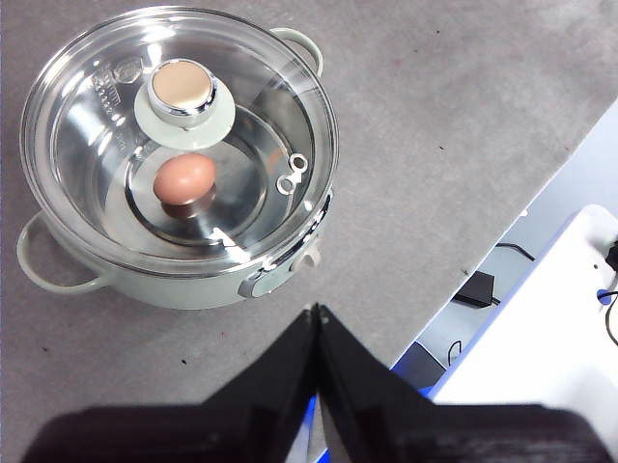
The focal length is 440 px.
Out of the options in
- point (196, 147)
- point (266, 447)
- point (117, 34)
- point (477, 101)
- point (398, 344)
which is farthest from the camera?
point (477, 101)

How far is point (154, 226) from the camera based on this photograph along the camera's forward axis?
0.424 meters

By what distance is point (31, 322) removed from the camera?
41.2cm

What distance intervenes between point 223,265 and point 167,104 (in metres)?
0.119

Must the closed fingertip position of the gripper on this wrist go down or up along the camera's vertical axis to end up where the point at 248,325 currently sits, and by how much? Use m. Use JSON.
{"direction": "down", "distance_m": 0.069}

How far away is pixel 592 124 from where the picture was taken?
620 mm

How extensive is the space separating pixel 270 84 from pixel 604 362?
0.473 meters

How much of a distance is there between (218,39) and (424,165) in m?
0.287

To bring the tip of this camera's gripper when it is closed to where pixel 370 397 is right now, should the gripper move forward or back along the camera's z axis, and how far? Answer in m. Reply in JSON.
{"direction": "back", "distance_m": 0.053}

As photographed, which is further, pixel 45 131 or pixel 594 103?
pixel 594 103

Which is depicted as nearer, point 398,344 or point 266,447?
point 266,447

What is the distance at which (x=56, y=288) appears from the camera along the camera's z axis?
1.031 ft

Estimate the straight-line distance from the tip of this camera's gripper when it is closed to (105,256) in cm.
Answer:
23.5

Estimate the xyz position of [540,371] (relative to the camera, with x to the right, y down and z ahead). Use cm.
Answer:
(24.3, 15.2, 47.7)

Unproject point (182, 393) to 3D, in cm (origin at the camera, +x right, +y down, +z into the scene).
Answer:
(-12.6, 15.3, 41.6)

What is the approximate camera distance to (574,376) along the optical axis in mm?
484

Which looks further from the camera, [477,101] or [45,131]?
[477,101]

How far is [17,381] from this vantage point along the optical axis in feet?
1.295

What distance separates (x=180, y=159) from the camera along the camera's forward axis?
385mm

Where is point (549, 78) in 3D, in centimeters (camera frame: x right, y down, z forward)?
(33.7, -22.2, 63.5)

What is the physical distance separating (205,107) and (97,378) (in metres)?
0.275

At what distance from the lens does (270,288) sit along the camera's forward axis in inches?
15.86

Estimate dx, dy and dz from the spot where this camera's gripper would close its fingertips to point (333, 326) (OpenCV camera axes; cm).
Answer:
(0.5, -0.2, -1.8)

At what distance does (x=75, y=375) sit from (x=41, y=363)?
1.32 inches

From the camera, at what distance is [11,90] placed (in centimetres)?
48.0

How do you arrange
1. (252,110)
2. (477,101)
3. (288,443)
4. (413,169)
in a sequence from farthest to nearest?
(477,101)
(413,169)
(252,110)
(288,443)

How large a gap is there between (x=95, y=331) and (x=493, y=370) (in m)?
0.406
